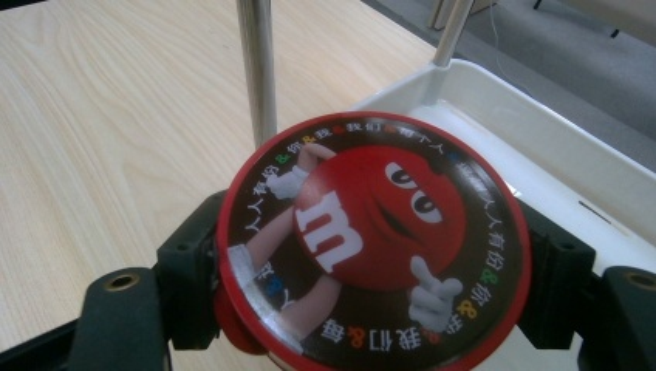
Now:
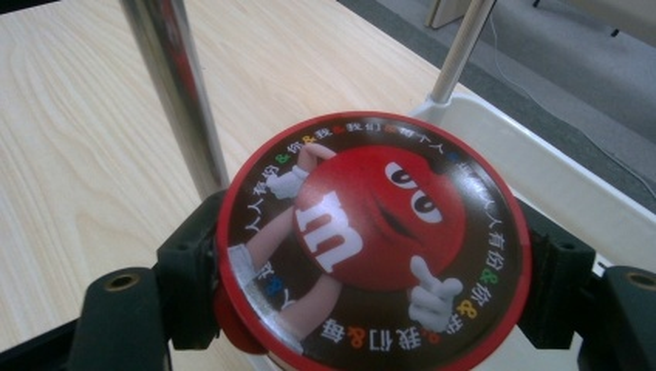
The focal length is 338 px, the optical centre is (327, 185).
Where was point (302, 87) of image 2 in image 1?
[317, 64]
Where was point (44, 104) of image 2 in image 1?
[88, 75]
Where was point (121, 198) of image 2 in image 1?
[161, 153]
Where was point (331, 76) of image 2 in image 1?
[343, 56]
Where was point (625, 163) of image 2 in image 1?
hidden
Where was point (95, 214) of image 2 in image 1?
[139, 165]
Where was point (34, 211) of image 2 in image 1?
[87, 161]
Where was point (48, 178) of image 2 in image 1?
[97, 135]
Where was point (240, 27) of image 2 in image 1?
hidden
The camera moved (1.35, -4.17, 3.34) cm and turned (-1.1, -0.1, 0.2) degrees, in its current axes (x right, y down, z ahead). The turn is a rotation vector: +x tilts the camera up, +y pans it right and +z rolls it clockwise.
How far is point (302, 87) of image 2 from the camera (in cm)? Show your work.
Same point in image 1: (317, 64)
Lens distortion: small
With the camera's turn undone = (317, 64) rotated by (1.1, 0.1, -0.2) degrees = (317, 57)
Parallax in y = 57 - 87 = -30 px
Pixels from centre = 57 - 185 = -128 px
Depth = (focal length · move down - pixels from centre · move ahead) / parallax = (338 · (-4.17) - (-128) · 3.34) / (-30) = (-1409.46 - (-427.52)) / (-30) = -981.94 / (-30) = 32.7 cm
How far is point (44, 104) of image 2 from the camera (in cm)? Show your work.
Same point in image 1: (88, 75)
Lens distortion: small
With the camera's turn undone = (88, 75) rotated by (1.1, 0.1, -0.2) degrees = (87, 69)
Parallax in x = 87 - 44 = 43 px
Pixels from centre = 87 - 327 = -240 px
Depth = (focal length · move right - pixels from centre · move ahead) / parallax = (338 · 1.35 - (-240) · 3.34) / 43 = (456.3 - (-801.6)) / 43 = 1257.9 / 43 = 29.3 cm
